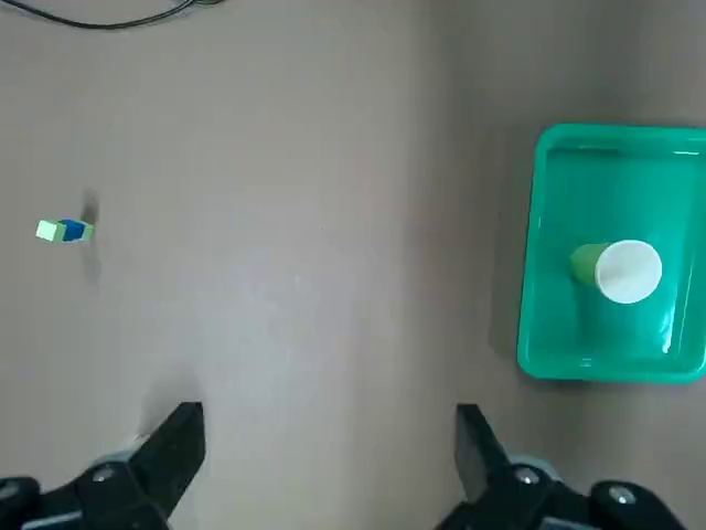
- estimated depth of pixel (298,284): 587 millimetres.
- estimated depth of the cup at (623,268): 488 millimetres.
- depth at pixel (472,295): 587 millimetres.
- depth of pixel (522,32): 543 millimetres.
